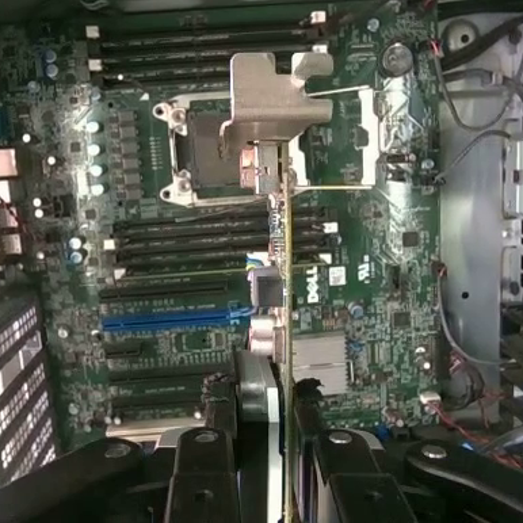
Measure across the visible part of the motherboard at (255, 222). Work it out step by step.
Physical size ≈ 28.5 cm
Opposite edges: (26, 233), (437, 214)
Size in pixels = √((437 - 26)² + (233 - 214)²) = 411 px
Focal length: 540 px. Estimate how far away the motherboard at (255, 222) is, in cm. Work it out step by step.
Distance from the camera = focal length × physical size / size in pixels = 540 × 28.5 / 411 = 37.4 cm
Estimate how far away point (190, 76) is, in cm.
35.4
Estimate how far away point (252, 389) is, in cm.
13.8
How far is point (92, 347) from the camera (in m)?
0.38
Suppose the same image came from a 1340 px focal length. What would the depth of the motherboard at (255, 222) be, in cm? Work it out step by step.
Distance from the camera = focal length × physical size / size in pixels = 1340 × 28.5 / 411 = 92.9 cm
